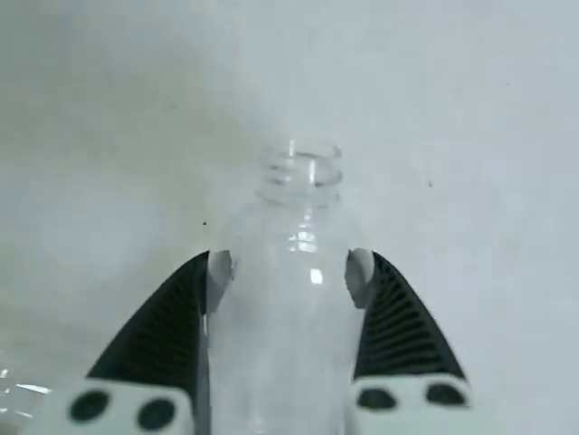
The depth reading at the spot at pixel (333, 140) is 160mm.
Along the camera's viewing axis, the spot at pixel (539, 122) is 167mm out.
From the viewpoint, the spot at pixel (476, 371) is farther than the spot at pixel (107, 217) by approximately 39mm.
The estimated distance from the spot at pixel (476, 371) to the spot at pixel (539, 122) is 118mm.
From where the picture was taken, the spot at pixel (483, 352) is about 196mm away.
